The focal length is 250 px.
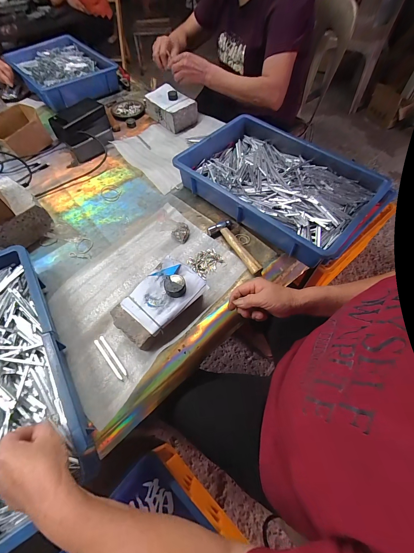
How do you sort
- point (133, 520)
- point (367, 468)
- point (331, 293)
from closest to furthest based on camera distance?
1. point (367, 468)
2. point (133, 520)
3. point (331, 293)

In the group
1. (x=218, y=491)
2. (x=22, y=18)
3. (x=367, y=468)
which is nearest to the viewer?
(x=367, y=468)

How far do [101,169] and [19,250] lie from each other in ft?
1.120

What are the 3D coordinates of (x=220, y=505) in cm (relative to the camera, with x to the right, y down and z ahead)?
(3.9, 66.4, 71.5)

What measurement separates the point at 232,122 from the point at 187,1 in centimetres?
213.6

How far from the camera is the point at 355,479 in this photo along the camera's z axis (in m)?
0.178

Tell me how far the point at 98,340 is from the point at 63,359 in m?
0.063

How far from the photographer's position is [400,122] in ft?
4.404

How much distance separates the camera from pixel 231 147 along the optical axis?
68.1 cm

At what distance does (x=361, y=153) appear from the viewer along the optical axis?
53.24 inches

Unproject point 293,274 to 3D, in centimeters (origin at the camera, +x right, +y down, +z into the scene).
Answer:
(19.2, -0.4, 54.7)

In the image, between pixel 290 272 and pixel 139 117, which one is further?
pixel 139 117

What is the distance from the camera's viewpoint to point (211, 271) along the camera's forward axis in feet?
1.733

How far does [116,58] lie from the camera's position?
1937 millimetres

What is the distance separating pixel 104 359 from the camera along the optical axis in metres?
0.430

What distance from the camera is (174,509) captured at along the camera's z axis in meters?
0.529

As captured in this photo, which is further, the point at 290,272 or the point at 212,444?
the point at 290,272

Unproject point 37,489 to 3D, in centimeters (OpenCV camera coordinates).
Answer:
(-16.8, 21.1, 24.5)

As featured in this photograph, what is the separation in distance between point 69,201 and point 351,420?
0.703m

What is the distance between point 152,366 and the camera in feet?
1.365

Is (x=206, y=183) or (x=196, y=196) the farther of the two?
(x=196, y=196)

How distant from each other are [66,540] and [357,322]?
1.173 ft

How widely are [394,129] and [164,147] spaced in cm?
138.0
